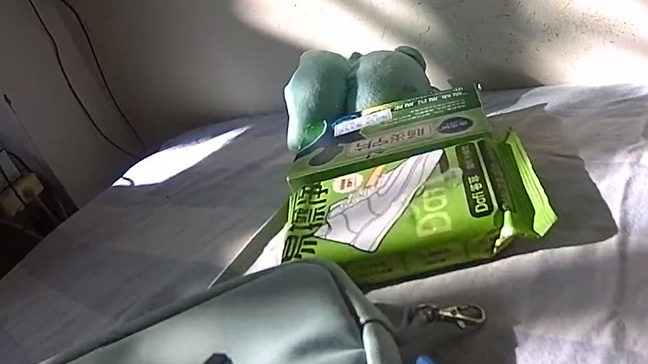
The estimated depth of the teal plush toy from the camera is 0.356 m.
The depth of the green wipes pack at x=392, y=219 is 0.230 m.
The true length of the green wipes pack at x=392, y=219, not its pixel size, is 0.127 m.
